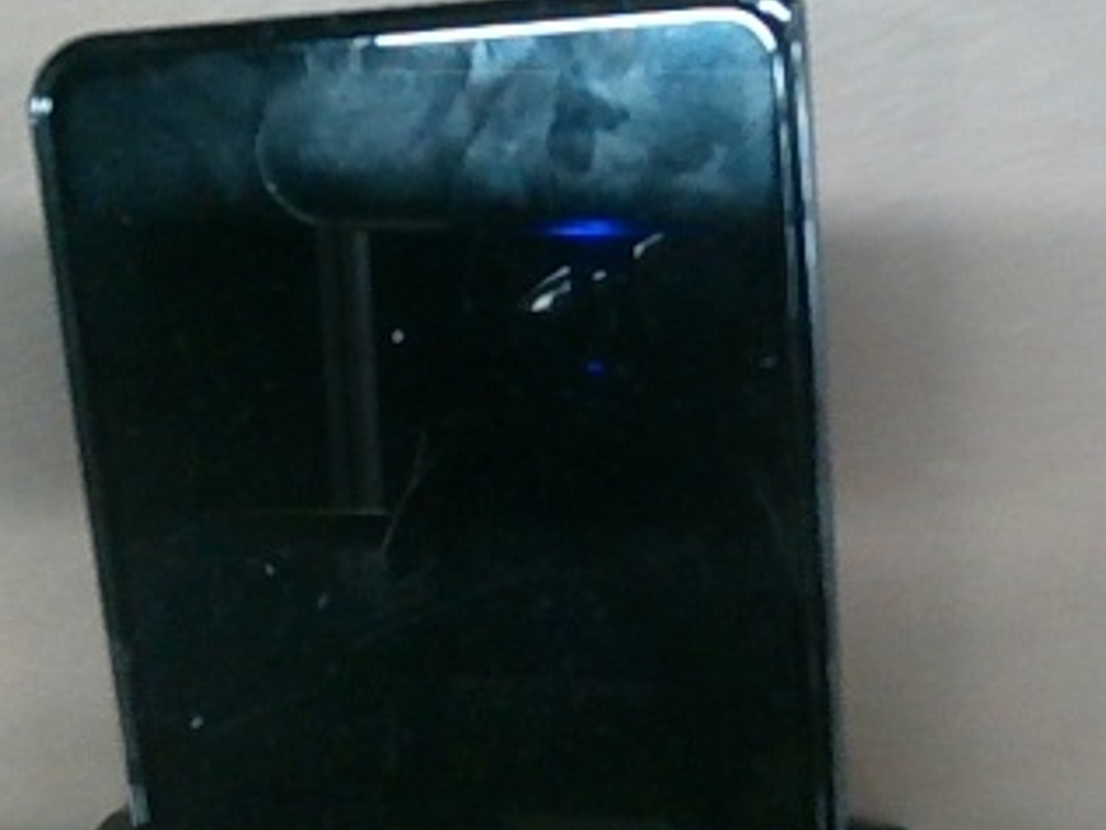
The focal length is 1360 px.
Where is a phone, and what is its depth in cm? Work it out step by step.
Position in the image: (442, 348)
Edge pixels: (114, 652), (829, 590)
Apparent size = √((829 − 114)² + (652 − 590)²) = 718 px
Real size ≈ 6.5 cm
Depth = focal length × real size ÷ apparent size = 1360 × 6.5 ÷ 718 = 12.3 cm
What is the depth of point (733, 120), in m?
0.108
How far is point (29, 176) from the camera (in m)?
0.140
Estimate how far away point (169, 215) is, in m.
0.115
